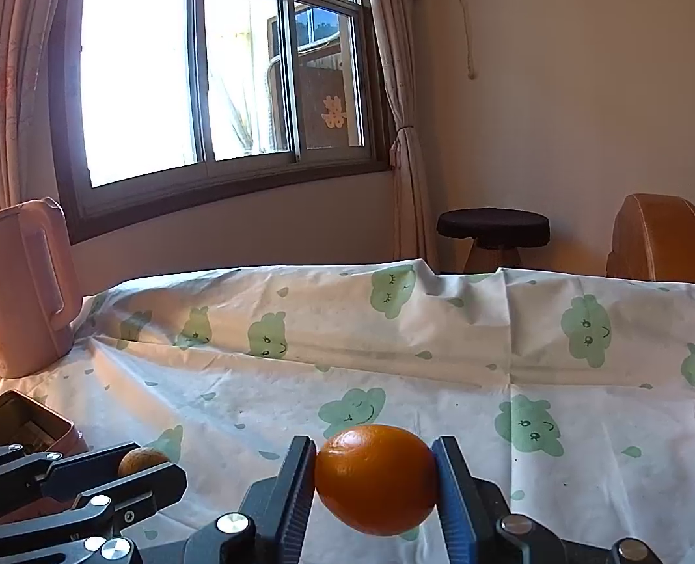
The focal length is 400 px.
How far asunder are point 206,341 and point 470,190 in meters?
2.30

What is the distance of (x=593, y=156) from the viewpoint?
1.88m

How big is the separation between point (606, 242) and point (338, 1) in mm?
2051

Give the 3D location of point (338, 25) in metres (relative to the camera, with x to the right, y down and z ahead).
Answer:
(-0.078, -1.538, 2.025)

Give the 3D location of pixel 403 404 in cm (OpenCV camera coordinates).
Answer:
(4.1, 8.8, 27.7)

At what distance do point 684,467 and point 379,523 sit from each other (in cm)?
21.8

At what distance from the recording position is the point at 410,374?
1.025 feet

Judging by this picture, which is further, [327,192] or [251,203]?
[327,192]

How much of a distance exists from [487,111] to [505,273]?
222.7 centimetres

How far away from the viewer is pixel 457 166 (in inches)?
94.61

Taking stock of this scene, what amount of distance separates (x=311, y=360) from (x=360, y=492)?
25.9cm

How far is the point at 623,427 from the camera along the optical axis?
0.690ft

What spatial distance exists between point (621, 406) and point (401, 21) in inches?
95.60

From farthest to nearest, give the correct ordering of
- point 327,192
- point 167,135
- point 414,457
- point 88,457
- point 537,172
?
point 537,172
point 327,192
point 167,135
point 88,457
point 414,457

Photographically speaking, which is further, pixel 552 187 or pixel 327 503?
pixel 552 187

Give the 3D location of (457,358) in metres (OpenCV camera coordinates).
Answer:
(0.087, 0.060, 0.306)

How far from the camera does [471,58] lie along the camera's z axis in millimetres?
2130

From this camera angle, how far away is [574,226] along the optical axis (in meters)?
2.06

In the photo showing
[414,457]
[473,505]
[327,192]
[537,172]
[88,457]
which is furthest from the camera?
[537,172]

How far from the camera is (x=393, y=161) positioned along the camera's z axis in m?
2.30

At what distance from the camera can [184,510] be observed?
7.47 inches

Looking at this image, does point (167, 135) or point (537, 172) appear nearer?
point (167, 135)

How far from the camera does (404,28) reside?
203.1 centimetres
